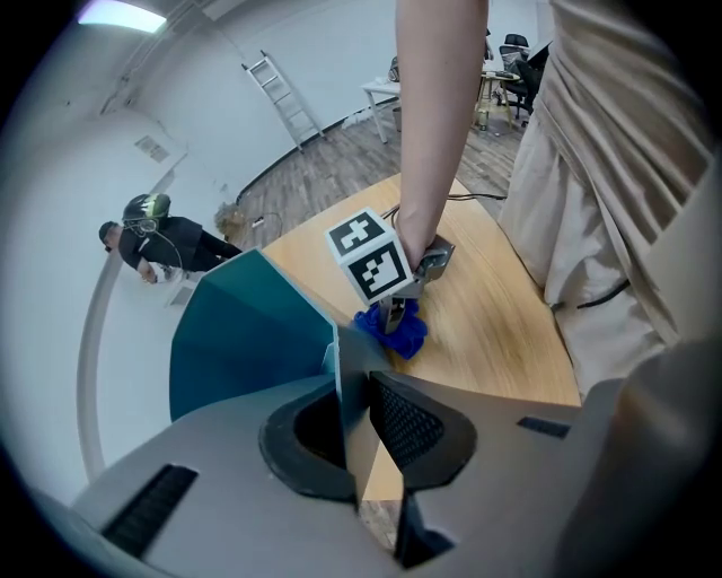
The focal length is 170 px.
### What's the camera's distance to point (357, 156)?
1.9 m

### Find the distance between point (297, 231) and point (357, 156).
2.1 m

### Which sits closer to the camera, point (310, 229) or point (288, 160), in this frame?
point (310, 229)

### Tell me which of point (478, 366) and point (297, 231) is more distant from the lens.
point (297, 231)

